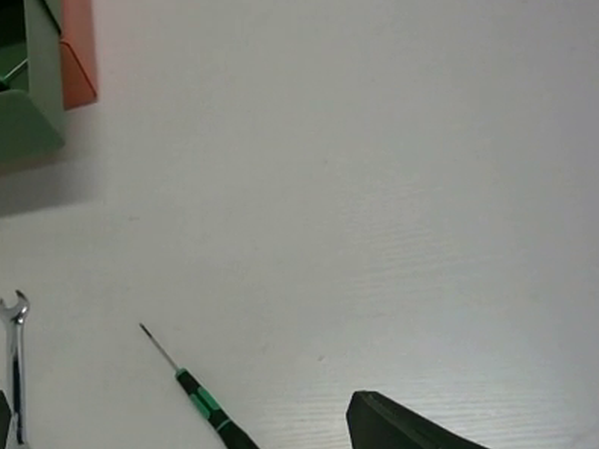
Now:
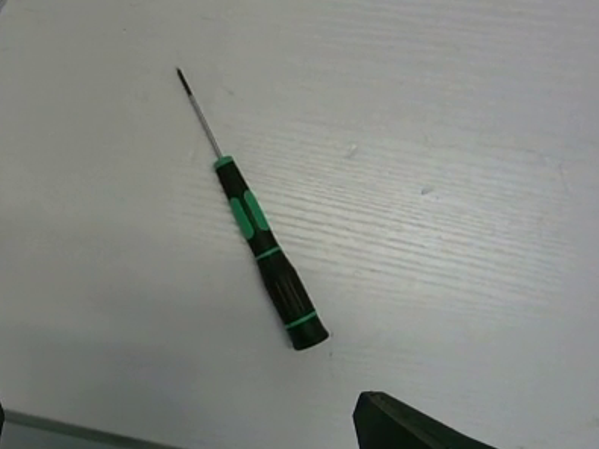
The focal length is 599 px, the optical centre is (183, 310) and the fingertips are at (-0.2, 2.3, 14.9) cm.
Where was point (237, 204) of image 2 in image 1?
[194, 397]
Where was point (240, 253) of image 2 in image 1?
[206, 433]
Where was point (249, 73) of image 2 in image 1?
[186, 315]
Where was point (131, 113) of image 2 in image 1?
[116, 358]
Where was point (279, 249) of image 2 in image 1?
[230, 420]
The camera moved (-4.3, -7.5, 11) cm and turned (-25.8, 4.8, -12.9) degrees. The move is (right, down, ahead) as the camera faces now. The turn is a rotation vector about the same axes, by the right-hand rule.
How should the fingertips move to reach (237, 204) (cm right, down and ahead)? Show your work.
In image 1: (194, 397)
Lens distortion: small
Without the rotation = (194, 397) rotated by (25.8, -4.8, 12.9) degrees = (154, 117)
Disparity in y = 117 - 204 = -87 px
Pixels from centre = 117 - 310 = -193 px
Depth = (focal length · move down - pixels from centre · move ahead) / disparity = (599 · (-7.5) - (-193) · 11) / (-87) = (-4492.5 - (-2123)) / (-87) = -2369.5 / (-87) = 27.2 cm
Right of the camera = (x - centre x) · depth / focal length = (237 - 183) · 27.2 / 599 = 2.5 cm
Down from the camera = (y - centre y) · depth / focal length = (204 - 310) · 27.2 / 599 = -4.8 cm
Offset = (right, down, depth) - fingertips = (2.5, -4.8, 27.2) - (-0.2, 2.3, 14.9) = (2.7, -7.1, 12.3) cm
Between the fingers? no
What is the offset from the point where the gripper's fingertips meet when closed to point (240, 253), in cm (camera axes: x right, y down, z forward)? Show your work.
In image 1: (206, 433)
Lens distortion: small
Without the rotation = (206, 433) rotated by (25.8, -4.8, 12.9) degrees = (158, 157)
Disparity in y = 157 - 253 = -96 px
Pixels from centre = 157 - 310 = -153 px
Depth = (focal length · move down - pixels from centre · move ahead) / disparity = (599 · (-7.5) - (-153) · 11) / (-96) = (-4492.5 - (-1683)) / (-96) = -2809.5 / (-96) = 29.3 cm
Right of the camera = (x - centre x) · depth / focal length = (240 - 183) · 29.3 / 599 = 2.8 cm
Down from the camera = (y - centre y) · depth / focal length = (253 - 310) · 29.3 / 599 = -2.8 cm
Offset = (right, down, depth) - fingertips = (2.8, -2.8, 29.3) - (-0.2, 2.3, 14.9) = (3.0, -5.1, 14.4) cm
Between the fingers? no
